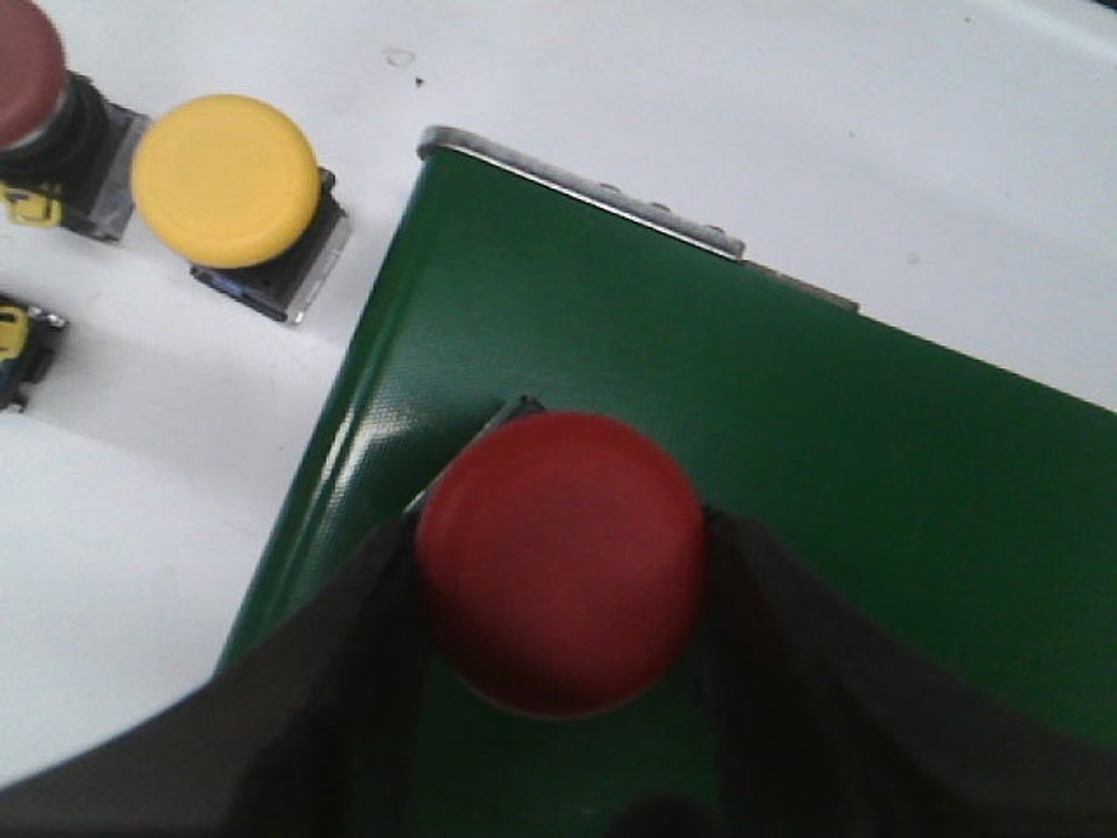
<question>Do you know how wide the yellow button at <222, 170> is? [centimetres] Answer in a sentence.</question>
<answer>The width across the yellow button at <222, 170> works out to 3.7 cm.</answer>
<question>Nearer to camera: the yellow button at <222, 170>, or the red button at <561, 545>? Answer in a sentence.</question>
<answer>From the camera's viewpoint, the closer of the yellow button at <222, 170> and the red button at <561, 545> is the red button.</answer>
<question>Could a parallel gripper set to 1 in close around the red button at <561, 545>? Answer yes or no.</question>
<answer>No.</answer>
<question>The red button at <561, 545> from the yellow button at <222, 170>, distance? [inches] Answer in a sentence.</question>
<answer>Going straight from the red button at <561, 545> to the yellow button at <222, 170> covers 4.8 in.</answer>
